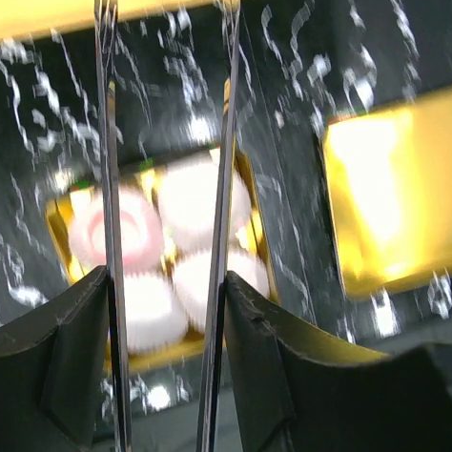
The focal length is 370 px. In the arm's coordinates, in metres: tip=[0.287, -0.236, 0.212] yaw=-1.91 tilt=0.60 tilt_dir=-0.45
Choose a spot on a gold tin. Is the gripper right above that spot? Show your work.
Gold tin: at (400, 162)
Spot straight below the gripper: (153, 196)
Gap right in the image ~ 0.237 m
Gap up in the image ~ 0.029 m
Image right, in the arm's axes = (cos(yaw), sin(yaw)) = (cos(-1.91), sin(-1.91)) = (-0.333, -0.943)
Image up, in the arm's axes = (-sin(yaw), cos(yaw)) = (0.943, -0.333)
Move = gap right * image right + gap up * image up = 0.237 * (-0.333, -0.943) + 0.029 * (0.943, -0.333) = (-0.052, -0.233) m
New position = tip + move = (0.287, -0.236) + (-0.052, -0.233) = (0.235, -0.469) m
Distance to move = sqrt((-0.052)**2 + (-0.233)**2) = 0.239 m
Lined up (within 0.02 m)? 0.239 >= 0.02, so no
